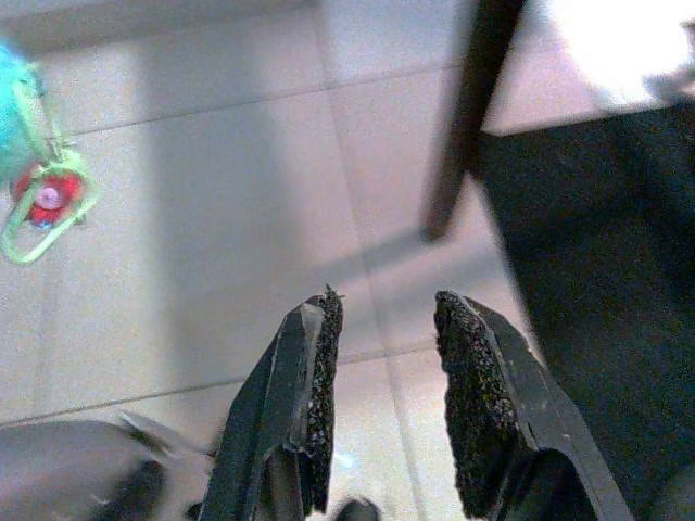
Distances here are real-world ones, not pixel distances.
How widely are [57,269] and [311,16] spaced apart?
75.2 centimetres

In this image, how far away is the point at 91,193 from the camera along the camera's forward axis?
2.878 ft

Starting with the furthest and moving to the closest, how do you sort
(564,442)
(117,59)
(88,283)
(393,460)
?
(117,59), (88,283), (393,460), (564,442)

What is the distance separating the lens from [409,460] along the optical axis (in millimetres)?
605

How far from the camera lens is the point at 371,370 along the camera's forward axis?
0.661 m

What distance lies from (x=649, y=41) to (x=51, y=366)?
50.73 inches

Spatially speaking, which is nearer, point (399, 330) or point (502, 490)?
point (502, 490)

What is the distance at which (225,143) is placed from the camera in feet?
2.993

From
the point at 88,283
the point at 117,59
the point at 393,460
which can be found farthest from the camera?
the point at 117,59

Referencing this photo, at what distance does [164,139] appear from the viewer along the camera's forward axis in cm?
92.9

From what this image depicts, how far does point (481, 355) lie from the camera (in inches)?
3.29

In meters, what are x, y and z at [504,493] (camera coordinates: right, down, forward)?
(0.026, 0.040, 0.073)

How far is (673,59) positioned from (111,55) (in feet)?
3.924

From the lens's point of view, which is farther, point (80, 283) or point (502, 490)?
point (80, 283)

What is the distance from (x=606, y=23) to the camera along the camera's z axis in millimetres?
937

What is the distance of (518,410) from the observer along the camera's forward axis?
7.2 centimetres

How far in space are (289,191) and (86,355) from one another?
445 mm

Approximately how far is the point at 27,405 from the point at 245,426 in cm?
81.1

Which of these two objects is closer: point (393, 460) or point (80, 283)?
point (393, 460)

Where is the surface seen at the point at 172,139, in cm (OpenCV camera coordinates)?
(-37.1, -23.8, 92.8)

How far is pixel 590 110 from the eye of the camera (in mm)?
859

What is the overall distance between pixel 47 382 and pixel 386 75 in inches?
33.34

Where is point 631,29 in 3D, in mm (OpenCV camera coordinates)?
(598, -467, 925)
